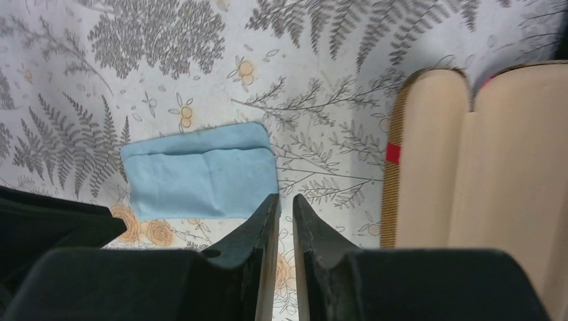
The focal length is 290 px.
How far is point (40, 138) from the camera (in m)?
0.276
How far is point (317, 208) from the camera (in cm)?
22.1
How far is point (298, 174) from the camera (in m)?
0.217
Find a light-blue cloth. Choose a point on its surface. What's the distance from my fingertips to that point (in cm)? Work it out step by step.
Where the fingertips would meet: at (285, 199), depth ≈ 14.9 cm
Light-blue cloth: at (201, 173), depth ≈ 23.7 cm
Ahead = object depth − fingertip depth = 23.7 − 14.9 = 8.8 cm
Right of the fingertips ≈ -6.9 cm
Down from the fingertips ≈ -1.0 cm
Total distance = √(ahead² + right² + down²) = √(8.8² + (-6.9)² + (-1.0)²) = 11.2 cm
